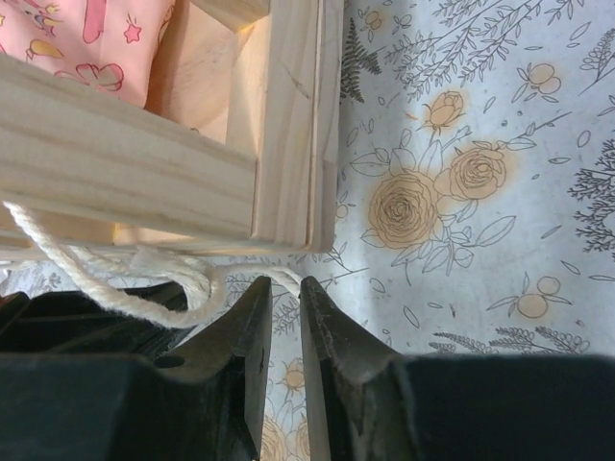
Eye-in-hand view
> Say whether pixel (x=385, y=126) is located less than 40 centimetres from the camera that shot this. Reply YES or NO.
YES.
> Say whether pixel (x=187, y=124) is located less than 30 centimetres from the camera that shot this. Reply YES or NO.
YES.
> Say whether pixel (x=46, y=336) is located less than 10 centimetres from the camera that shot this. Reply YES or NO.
NO.
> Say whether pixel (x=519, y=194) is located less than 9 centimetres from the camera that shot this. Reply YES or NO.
NO.
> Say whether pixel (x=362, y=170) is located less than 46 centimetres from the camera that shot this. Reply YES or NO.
YES.
